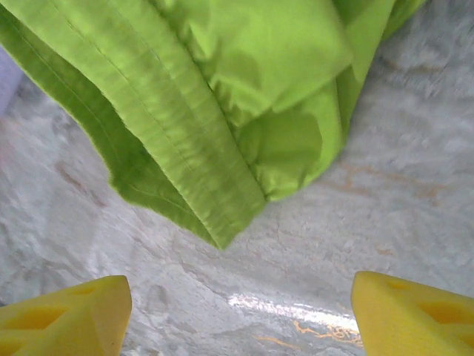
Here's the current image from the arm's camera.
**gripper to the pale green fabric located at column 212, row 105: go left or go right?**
left

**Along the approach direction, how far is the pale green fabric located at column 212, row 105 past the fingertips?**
3.3 inches

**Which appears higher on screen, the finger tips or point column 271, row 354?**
the finger tips

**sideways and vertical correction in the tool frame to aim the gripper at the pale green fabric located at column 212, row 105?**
0.5 inches to the left, 1.6 inches up

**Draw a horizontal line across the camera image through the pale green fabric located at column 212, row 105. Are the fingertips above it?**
no

